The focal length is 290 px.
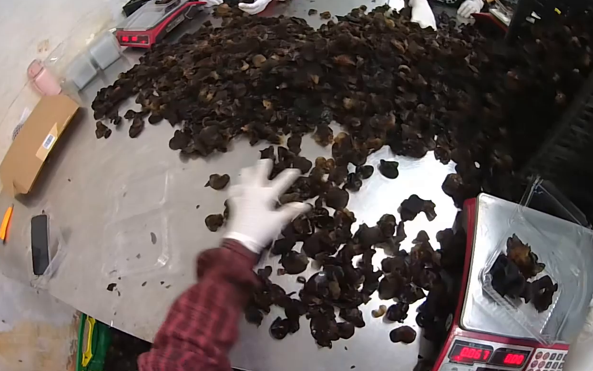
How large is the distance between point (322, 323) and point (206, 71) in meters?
0.61

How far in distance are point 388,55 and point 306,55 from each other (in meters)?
0.19

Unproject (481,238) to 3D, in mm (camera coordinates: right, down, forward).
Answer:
(284, 80, 381)

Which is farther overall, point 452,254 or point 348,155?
point 348,155

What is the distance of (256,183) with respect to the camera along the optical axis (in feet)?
1.55

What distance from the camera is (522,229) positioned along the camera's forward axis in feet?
1.19

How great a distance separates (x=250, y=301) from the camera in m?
0.46

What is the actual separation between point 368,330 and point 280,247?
0.21 meters

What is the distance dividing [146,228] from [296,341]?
392 millimetres

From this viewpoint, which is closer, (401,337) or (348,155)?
(401,337)

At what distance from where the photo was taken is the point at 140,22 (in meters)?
0.95

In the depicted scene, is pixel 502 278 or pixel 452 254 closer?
pixel 502 278

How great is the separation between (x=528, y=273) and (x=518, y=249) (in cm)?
5.6

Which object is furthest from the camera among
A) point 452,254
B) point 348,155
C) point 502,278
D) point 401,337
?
point 348,155

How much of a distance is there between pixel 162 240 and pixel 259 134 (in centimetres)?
31.0

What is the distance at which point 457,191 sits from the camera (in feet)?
1.72

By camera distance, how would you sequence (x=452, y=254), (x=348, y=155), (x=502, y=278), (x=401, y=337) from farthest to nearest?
(x=348, y=155) → (x=452, y=254) → (x=401, y=337) → (x=502, y=278)

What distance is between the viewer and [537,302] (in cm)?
29.9

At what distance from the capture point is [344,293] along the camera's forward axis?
0.45 m

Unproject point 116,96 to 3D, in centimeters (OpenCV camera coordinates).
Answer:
(-60.0, -29.6, 80.6)

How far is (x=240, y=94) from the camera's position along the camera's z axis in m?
0.66

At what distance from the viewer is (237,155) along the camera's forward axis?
2.166ft

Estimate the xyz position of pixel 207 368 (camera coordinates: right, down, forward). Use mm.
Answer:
(-114, 225, 301)
